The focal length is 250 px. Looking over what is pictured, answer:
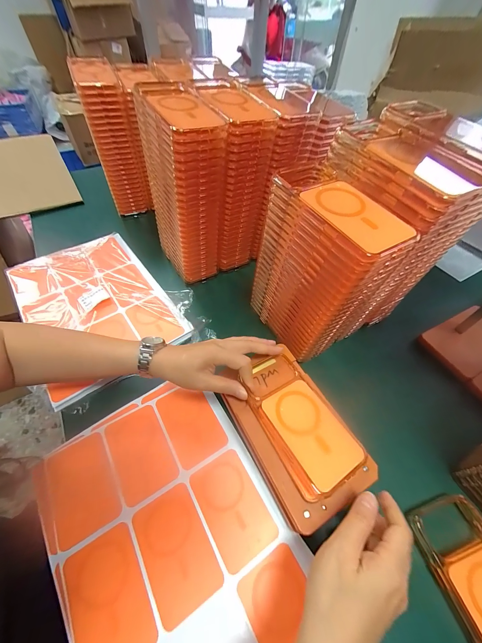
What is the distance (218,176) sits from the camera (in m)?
0.383

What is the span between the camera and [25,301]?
0.485 meters

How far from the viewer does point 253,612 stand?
0.260 meters

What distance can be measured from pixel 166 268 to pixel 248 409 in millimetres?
521

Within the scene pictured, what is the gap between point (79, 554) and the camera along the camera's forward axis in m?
0.281

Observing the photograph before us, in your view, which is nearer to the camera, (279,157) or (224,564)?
(224,564)

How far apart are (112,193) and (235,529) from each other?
2.388 feet

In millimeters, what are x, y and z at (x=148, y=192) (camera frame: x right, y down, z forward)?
(-240, -336, 659)

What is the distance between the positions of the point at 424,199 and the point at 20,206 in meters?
1.183

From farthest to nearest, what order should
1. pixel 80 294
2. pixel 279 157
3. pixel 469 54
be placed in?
pixel 469 54 → pixel 80 294 → pixel 279 157

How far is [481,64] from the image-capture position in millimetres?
1028

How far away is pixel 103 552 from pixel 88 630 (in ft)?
0.190

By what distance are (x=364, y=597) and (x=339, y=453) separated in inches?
4.35

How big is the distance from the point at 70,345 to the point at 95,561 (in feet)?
0.803

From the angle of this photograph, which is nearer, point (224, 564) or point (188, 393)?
point (224, 564)

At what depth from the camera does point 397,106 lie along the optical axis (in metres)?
0.343

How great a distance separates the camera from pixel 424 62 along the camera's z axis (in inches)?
42.91

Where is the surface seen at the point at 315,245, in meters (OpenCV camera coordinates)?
(0.082, -0.084, 0.281)

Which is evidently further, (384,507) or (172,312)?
(172,312)

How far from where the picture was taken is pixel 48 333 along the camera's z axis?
328mm

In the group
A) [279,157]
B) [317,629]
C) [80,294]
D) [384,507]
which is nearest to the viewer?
[317,629]

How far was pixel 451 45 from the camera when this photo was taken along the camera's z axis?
1.021m

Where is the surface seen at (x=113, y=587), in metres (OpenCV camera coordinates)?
(-0.134, 0.279, 0.267)
